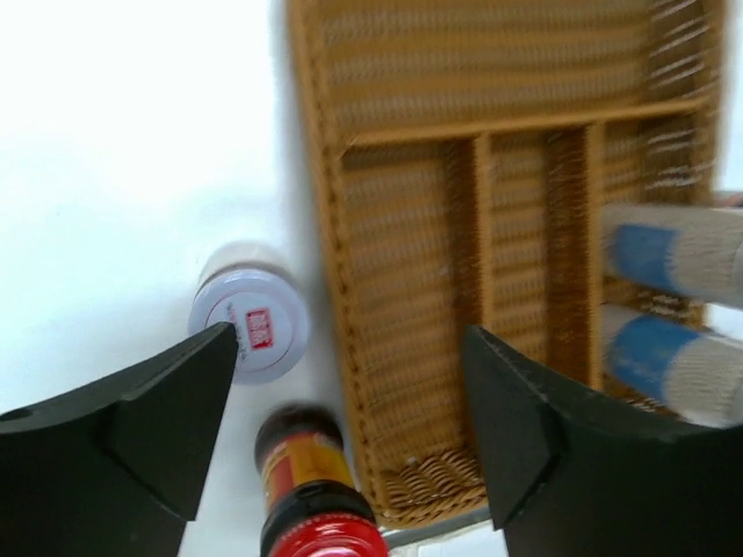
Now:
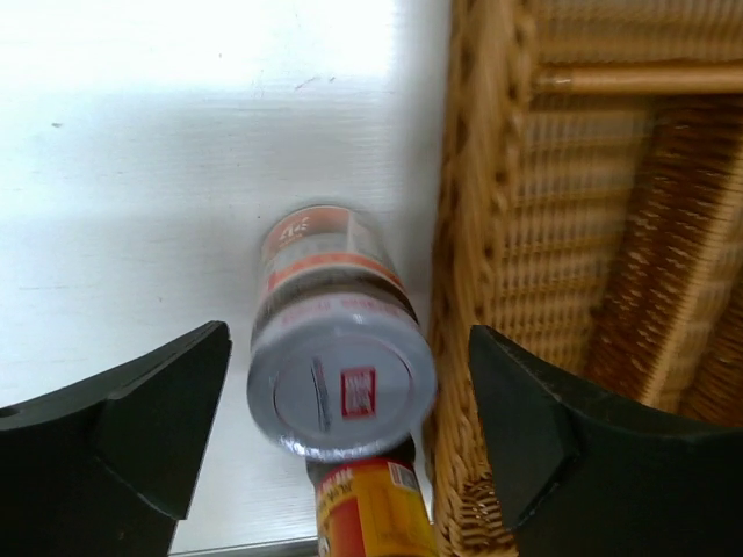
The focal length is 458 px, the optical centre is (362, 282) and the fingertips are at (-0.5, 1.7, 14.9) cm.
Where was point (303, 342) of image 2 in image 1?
[220, 295]
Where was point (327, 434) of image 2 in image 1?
[244, 364]
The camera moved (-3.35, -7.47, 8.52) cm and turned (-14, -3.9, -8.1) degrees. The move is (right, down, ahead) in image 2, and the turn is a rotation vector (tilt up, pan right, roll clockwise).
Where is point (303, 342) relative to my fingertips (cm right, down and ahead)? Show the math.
Match in image 1: (220, 295)
Lens distortion: small
Without the rotation = (220, 295) rotated by (14, 3.9, 8.1) degrees = (258, 164)
Shift in y = 164 − 342 = -178 px
Pixels from centre = 164 − 282 = -118 px
Depth = (focal length × move down − pixels from centre × move ahead) ÷ shift = (458 × (-7.47) − (-118) × 8.52) ÷ (-178) = (-3421.26 − (-1005.36)) ÷ (-178) = -2415.9 ÷ (-178) = 13.6 cm
Right of the camera = (x − centre x) × depth ÷ focal length = (303 − 362) × 13.6 ÷ 458 = -1.8 cm
Down from the camera = (y − centre y) × depth ÷ focal length = (342 − 282) × 13.6 ÷ 458 = 1.8 cm
From the fingertips = (right, down, depth) − fingertips = (-1.8, 1.8, 13.6) − (-0.5, 1.7, 14.9) = (-1.3, 0.1, -1.3) cm
Between the fingers? maybe
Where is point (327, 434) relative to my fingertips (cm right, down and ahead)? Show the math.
Match in image 1: (244, 364)
Lens distortion: small
Without the rotation = (244, 364) rotated by (14, 3.9, 8.1) degrees = (275, 236)
Shift in y = 236 − 434 = -198 px
Pixels from centre = 236 − 282 = -46 px
Depth = (focal length × move down − pixels from centre × move ahead) ÷ shift = (458 × (-7.47) − (-46) × 8.52) ÷ (-198) = (-3421.26 − (-391.92)) ÷ (-198) = -3029.34 ÷ (-198) = 15.3 cm
Right of the camera = (x − centre x) × depth ÷ focal length = (327 − 362) × 15.3 ÷ 458 = -1.2 cm
Down from the camera = (y − centre y) × depth ÷ focal length = (434 − 282) × 15.3 ÷ 458 = 5.1 cm
From the fingertips = (right, down, depth) − fingertips = (-1.2, 5.1, 15.3) − (-0.5, 1.7, 14.9) = (-0.7, 3.4, 0.4) cm
Between the fingers? no
